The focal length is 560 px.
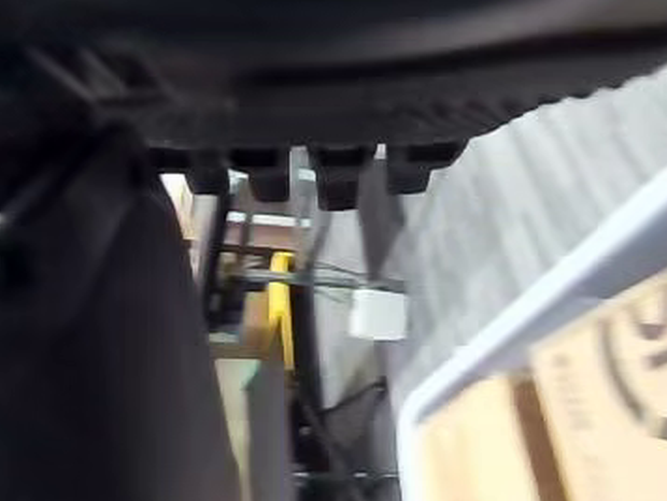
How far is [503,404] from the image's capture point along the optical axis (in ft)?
1.266

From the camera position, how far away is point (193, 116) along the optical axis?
6.4cm

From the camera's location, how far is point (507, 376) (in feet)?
1.277

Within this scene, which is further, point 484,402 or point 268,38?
point 484,402

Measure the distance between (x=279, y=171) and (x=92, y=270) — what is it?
6.9 cm

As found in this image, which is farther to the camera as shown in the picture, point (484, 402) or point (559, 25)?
point (484, 402)

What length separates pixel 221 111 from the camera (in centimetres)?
6.3

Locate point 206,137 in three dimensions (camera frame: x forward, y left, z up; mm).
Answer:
(73, 17, 15)

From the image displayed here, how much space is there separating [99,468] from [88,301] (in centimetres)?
1.7

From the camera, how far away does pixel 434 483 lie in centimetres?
46.2

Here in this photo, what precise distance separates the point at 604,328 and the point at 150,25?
12.08 inches

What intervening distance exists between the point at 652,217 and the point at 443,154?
24.4 centimetres

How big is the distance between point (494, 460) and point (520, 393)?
0.050m

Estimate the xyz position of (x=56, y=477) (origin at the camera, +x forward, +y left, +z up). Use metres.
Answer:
(0.051, 0.026, -0.021)

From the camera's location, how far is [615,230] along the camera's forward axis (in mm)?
336

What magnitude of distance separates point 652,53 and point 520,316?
0.353 metres

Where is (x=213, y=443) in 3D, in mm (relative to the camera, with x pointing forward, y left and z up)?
(71, 15, -25)

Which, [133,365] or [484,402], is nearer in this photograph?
[133,365]

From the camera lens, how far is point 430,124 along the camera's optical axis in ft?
0.245

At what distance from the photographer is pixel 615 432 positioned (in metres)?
0.294

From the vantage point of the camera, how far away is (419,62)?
0.057m
